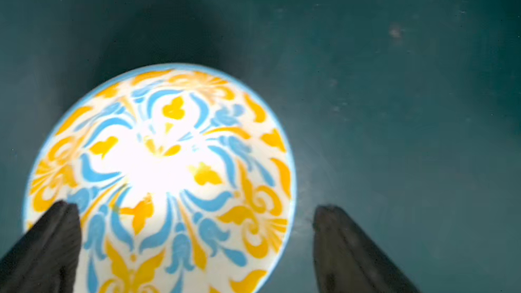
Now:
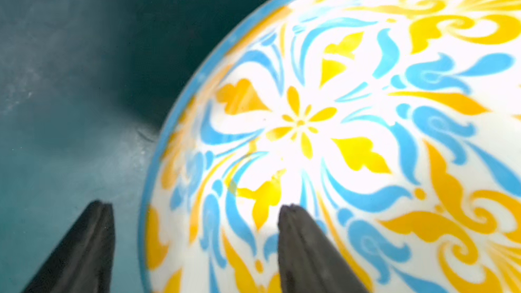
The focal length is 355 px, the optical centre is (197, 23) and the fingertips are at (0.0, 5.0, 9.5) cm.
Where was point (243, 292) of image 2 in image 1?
[116, 273]
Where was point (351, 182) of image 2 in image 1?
[201, 193]
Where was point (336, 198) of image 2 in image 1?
[192, 206]
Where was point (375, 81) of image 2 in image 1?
[203, 123]
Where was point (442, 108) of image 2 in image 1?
[236, 136]
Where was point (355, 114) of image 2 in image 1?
[194, 147]
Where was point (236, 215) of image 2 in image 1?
[119, 226]
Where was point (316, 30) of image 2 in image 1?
[152, 98]
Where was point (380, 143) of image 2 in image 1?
[214, 164]
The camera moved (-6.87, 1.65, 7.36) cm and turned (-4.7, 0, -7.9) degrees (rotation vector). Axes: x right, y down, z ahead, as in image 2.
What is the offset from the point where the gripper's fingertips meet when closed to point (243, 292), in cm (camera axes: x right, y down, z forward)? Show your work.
In image 1: (116, 273)
Lens distortion: small
Corrected for the turn = (116, 273) rotated by (4.7, 0, 7.9) degrees = (90, 219)
Parallax in x = 90 - 243 = -153 px
Pixels from centre = 90 - 197 = -107 px
Depth = (focal length * move right - pixels from centre * move ahead) / parallax = (355 * (-6.87) - (-107) * 7.36) / (-153) = (-2438.85 - (-787.52)) / (-153) = -1651.33 / (-153) = 10.8 cm
Right of the camera ~ 1.4 cm
Down from the camera ~ 7.7 cm
Offset = (right, down, depth) - fingertips = (1.4, 7.7, 10.8) - (0.0, 5.0, 9.5) = (1.4, 2.7, 1.3) cm
Between the fingers? no
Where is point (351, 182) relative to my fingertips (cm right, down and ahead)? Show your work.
In image 1: (201, 193)
Lens distortion: small
Corrected for the turn = (201, 193) rotated by (4.7, 0, 7.9) degrees = (180, 158)
Parallax in x = 180 - 351 = -171 px
Pixels from centre = 180 - 197 = -17 px
Depth = (focal length * move right - pixels from centre * move ahead) / parallax = (355 * (-6.87) - (-17) * 7.36) / (-171) = (-2438.85 - (-125.12)) / (-171) = -2313.73 / (-171) = 13.5 cm
Right of the camera ~ 5.9 cm
Down from the camera ~ 5.7 cm
Offset = (right, down, depth) - fingertips = (5.9, 5.7, 13.5) - (0.0, 5.0, 9.5) = (5.9, 0.7, 4.0) cm
Between the fingers? no
